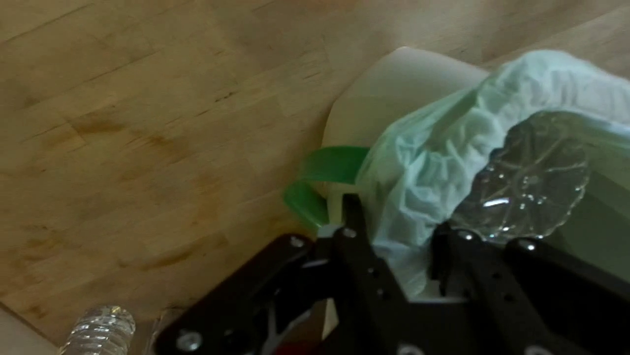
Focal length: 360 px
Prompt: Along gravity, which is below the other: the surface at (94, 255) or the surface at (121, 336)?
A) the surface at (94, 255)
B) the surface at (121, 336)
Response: A) the surface at (94, 255)

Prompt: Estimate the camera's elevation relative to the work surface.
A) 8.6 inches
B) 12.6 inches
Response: B) 12.6 inches

